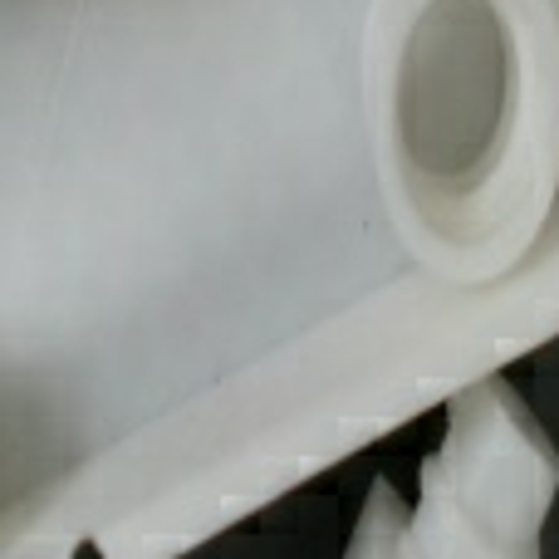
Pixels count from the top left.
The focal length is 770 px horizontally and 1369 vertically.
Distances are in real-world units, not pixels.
Input: Work out how far point <232, 120> is from point <56, 7>.
Output: I'd say 0.034 m.
Input: What's the distance to point <56, 7> from the camera position?
Output: Point <56, 7> sits about 0.150 m away.
Input: At what distance from the camera does point <316, 105> appear?
Output: About 0.150 m from the camera.
Input: Range to point <365, 429>?
Output: It's about 0.135 m away.
Input: Report the depth value at point <384, 125>.
Output: 0.124 m.
Input: Give the depth of point <487, 365> relative to the camera.
Output: Roughly 0.130 m.
Input: please estimate depth for point <433, 463>
Output: Around 0.148 m.
Input: Based on this photo, what's the distance between point <384, 125> and point <316, 105>?
Output: About 0.028 m apart.
